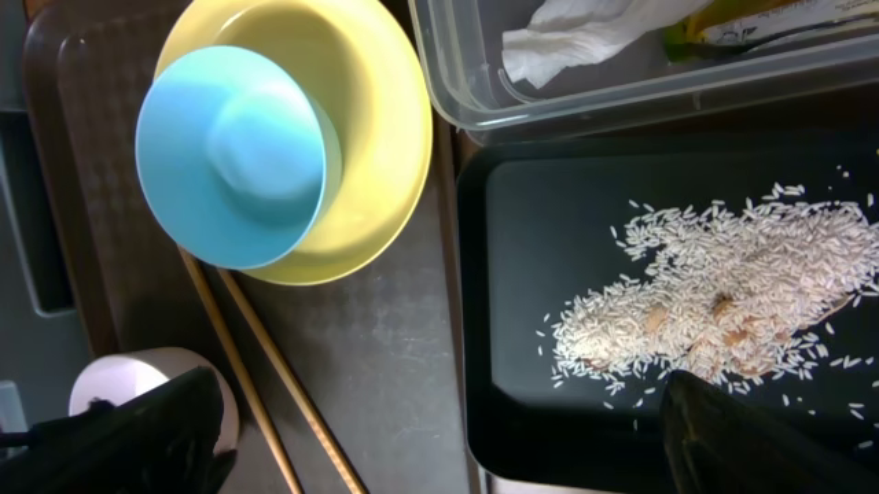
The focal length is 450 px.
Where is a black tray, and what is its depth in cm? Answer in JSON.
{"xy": [544, 192], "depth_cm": 25.2}
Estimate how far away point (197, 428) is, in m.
0.087
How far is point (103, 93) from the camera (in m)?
0.311
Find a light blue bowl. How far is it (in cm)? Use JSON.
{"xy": [236, 170], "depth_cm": 29.4}
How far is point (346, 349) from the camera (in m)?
0.303
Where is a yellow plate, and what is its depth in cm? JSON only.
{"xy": [337, 41], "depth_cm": 26.3}
